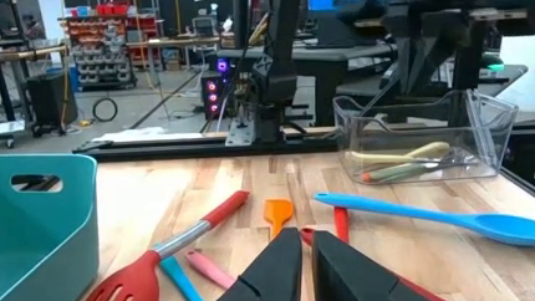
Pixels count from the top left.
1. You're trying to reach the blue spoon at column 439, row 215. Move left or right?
Right.
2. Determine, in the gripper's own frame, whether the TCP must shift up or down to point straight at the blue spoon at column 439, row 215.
Down.
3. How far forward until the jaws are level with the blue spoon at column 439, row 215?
35.4 centimetres.
